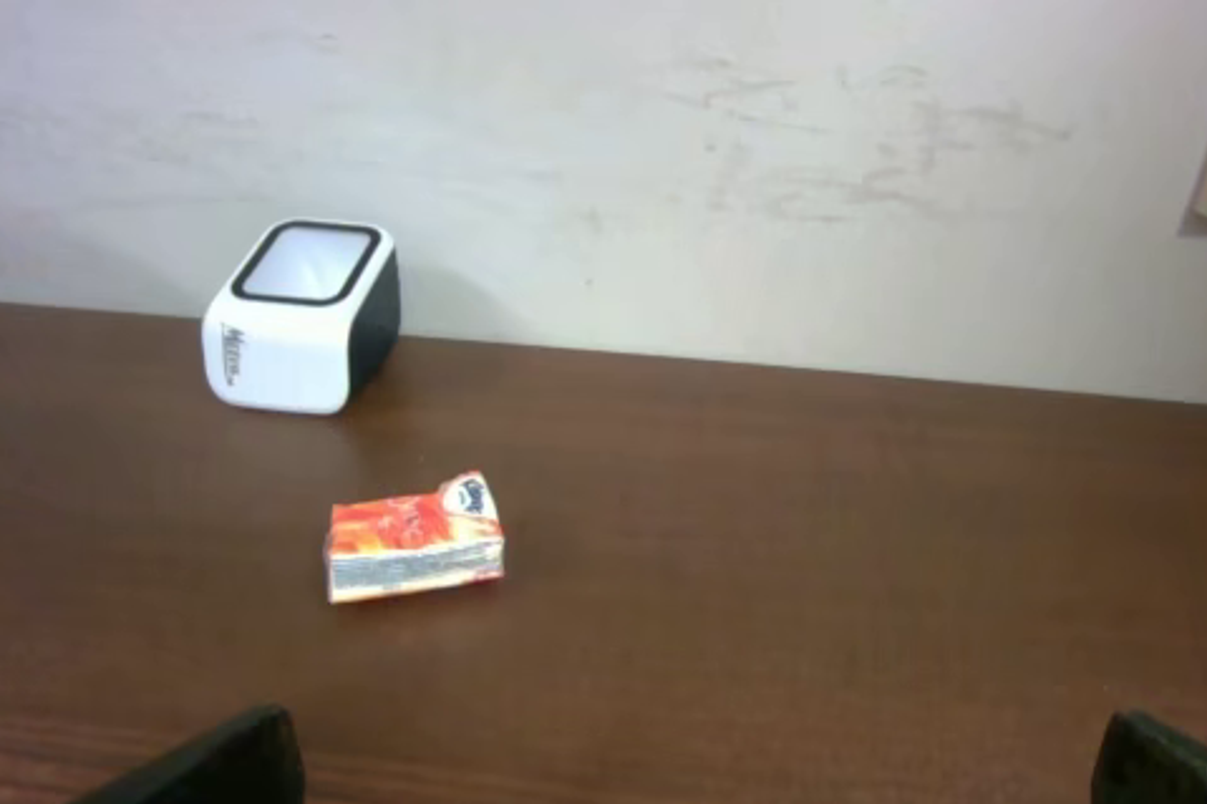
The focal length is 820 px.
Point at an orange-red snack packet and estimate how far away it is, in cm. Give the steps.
Location: (411, 543)
Edge pixels: (327, 552), (498, 522)
Size in pixels = √((498 − 327)² + (552 − 522)²) = 174 px
Physical size ≈ 7.2 cm
Depth = focal length × physical size ÷ size in pixels = 820 × 7.2 ÷ 174 = 33.9 cm
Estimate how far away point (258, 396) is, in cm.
49.9
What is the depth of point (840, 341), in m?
0.63
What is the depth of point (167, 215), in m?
0.59
